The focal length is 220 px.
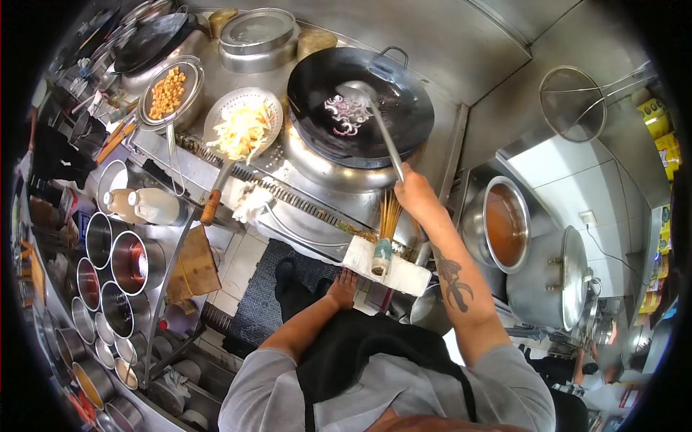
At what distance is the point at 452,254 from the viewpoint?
35.6 cm

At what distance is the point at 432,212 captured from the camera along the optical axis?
1.241 feet

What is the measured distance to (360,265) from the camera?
60.8 centimetres

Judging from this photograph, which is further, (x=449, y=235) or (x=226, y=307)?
(x=226, y=307)

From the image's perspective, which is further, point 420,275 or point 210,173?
point 420,275

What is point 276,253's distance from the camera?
128.3 centimetres

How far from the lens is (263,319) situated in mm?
1183

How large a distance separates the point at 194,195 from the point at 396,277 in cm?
133.5

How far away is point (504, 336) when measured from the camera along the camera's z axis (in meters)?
0.256

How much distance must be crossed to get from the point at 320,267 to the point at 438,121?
1.101m

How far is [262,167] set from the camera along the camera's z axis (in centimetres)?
67.8

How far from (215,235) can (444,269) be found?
3.546 feet

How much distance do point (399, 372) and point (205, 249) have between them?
853mm

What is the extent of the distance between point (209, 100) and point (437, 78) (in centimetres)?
97.7

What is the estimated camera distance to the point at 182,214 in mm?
510

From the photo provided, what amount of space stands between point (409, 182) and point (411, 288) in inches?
14.99

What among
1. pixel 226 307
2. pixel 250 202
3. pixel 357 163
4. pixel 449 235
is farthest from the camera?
pixel 226 307

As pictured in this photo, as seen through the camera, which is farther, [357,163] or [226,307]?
[226,307]

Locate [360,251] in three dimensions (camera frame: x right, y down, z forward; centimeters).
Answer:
(3.4, 8.8, 61.6)

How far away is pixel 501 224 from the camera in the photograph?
0.750m

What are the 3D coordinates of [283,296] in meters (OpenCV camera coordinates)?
(-0.317, 0.379, 1.013)

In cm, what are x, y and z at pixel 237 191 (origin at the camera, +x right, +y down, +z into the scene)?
(-32.0, -8.4, 58.4)

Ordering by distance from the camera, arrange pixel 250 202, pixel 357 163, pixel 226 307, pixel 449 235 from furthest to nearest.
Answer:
pixel 226 307
pixel 357 163
pixel 250 202
pixel 449 235
